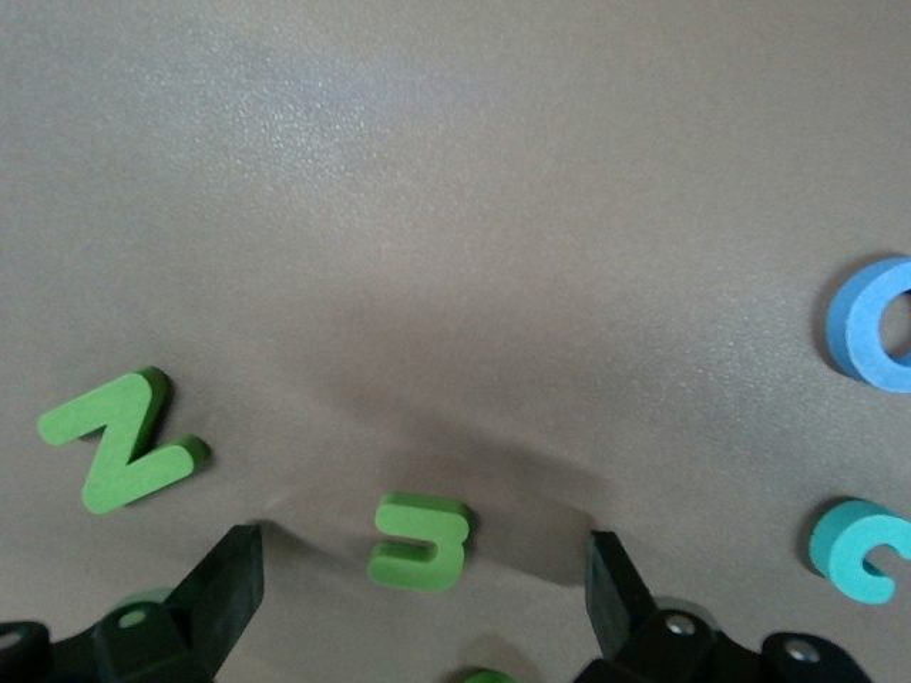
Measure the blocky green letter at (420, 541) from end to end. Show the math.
True span ≈ 2.4 cm
Endpoints: (413, 590), (427, 497)
Apparent span = sqrt((427 - 413)^2 + (590 - 497)^2) = 94 px
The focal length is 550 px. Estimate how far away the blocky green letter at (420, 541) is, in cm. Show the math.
Distance = focal length * true span / apparent span = 550 * 2.4 / 94 = 14.0 cm
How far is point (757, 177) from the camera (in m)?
0.13
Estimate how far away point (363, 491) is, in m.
0.15
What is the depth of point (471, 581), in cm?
15.1
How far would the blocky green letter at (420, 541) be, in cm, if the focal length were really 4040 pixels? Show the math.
Distance = focal length * true span / apparent span = 4040 * 2.4 / 94 = 103.1 cm
